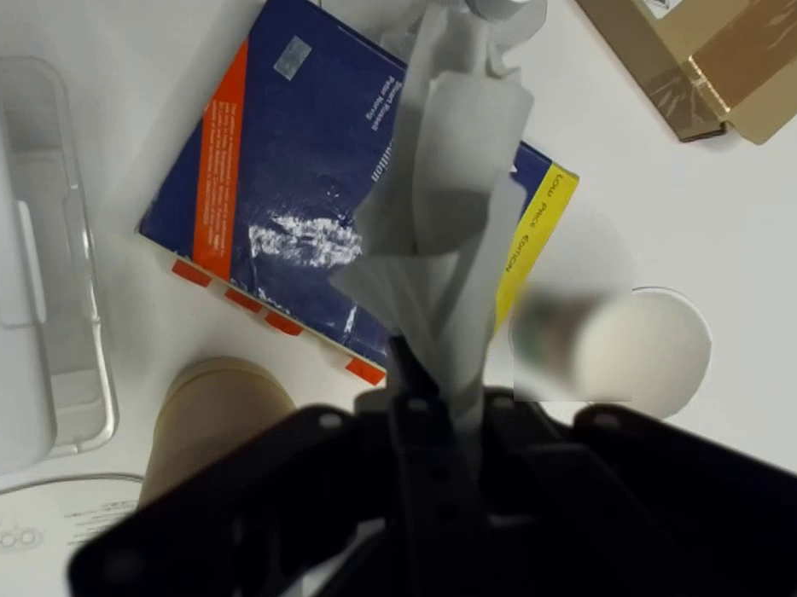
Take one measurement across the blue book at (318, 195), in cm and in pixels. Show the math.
True size ≈ 18.7 cm
Edges: (254, 310), (396, 59)
Size in the image = √((396 − 254)² + (310 − 59)²) = 288 px
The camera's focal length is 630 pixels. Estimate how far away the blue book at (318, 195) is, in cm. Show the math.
Distance = focal length × true size / size in the image = 630 × 18.7 / 288 = 40.9 cm
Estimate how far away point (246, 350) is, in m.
0.443
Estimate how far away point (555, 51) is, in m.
0.462
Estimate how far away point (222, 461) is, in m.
0.108
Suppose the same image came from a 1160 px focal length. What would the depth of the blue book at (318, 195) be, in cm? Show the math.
Distance = focal length × true size / size in the image = 1160 × 18.7 / 288 = 75.3 cm
